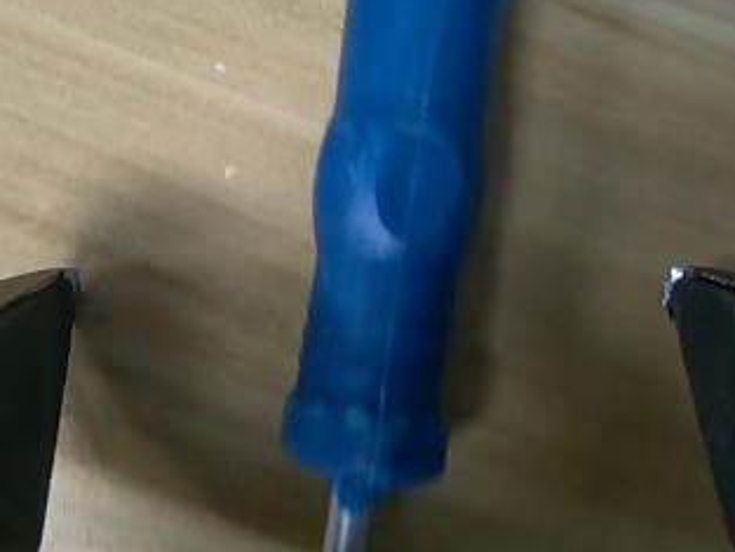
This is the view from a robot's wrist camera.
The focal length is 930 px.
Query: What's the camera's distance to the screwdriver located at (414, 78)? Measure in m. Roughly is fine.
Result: Estimated at 0.09 m.
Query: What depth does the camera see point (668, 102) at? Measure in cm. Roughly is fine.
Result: Its depth is about 11 cm.
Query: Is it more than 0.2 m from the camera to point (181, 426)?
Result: No
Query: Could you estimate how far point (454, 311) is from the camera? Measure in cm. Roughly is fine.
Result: Around 10 cm.
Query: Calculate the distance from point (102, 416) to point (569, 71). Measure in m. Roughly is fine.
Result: Best guess: 0.07 m.
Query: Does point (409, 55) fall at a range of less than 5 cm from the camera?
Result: No
